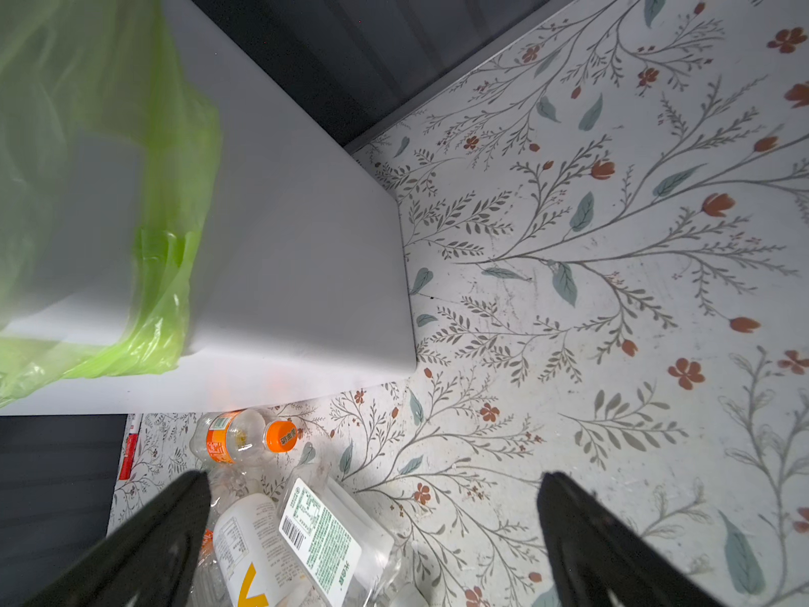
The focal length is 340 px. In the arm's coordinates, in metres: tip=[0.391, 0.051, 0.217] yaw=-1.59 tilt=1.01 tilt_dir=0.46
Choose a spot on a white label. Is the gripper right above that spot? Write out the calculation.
White label: pixel (316, 534)
Where the gripper would land: (539, 459)
Offset right in the picture ≈ -0.190 m
Offset up in the picture ≈ -0.059 m
Picture right, in the arm's axes = (cos(yaw), sin(yaw)) = (cos(-1.59), sin(-1.59)) = (-0.019, -1.000)
Picture up, in the arm's axes = (-sin(yaw), cos(yaw)) = (1.000, -0.019)
Move = offset right × picture right + offset up × picture up = -0.190 × (-0.019, -1.000) + (-0.059) × (1.000, -0.019) = (-0.055, 0.191) m
Target = tip + move = (0.391, 0.051) + (-0.055, 0.191) = (0.336, 0.242) m
Distance to move = √((-0.055)² + 0.191²) = 0.199 m
Lined up (within 0.02 m)? 0.199 ≥ 0.02, so no
